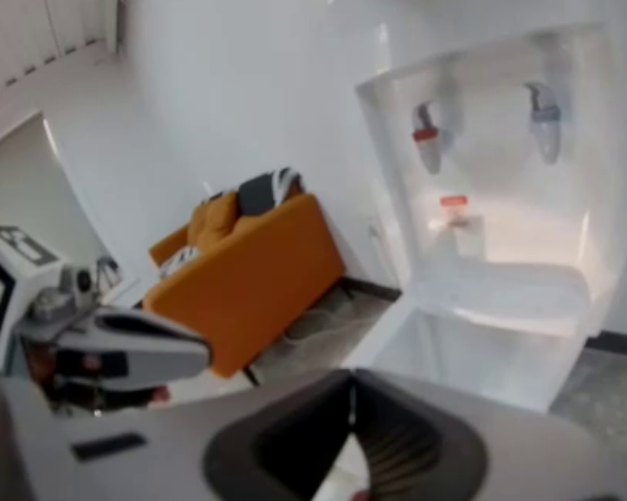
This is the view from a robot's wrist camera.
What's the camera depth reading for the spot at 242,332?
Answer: 77.9 centimetres
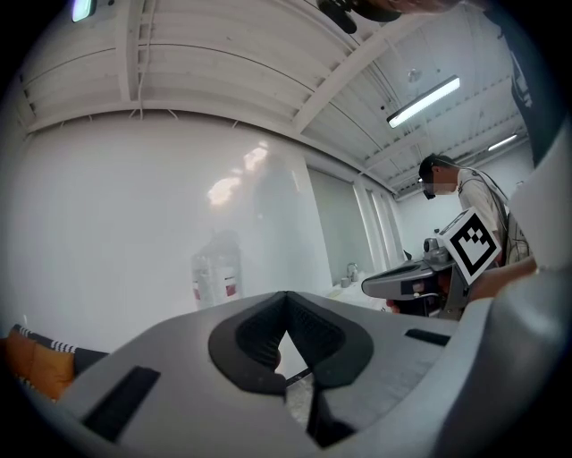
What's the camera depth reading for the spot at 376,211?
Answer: 327.0 centimetres
